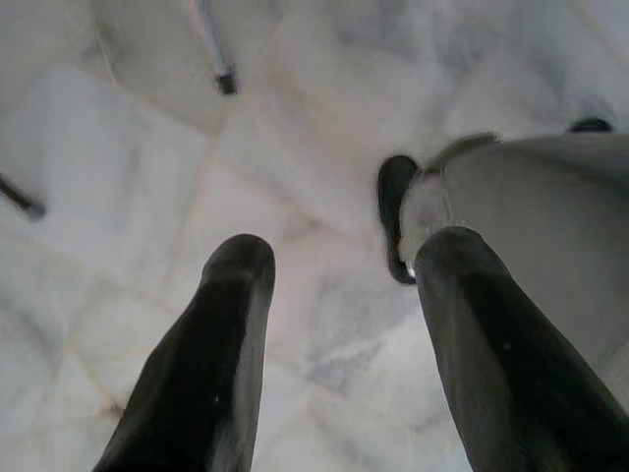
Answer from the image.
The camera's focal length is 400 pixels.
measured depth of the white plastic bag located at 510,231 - Not visible.
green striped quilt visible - N.
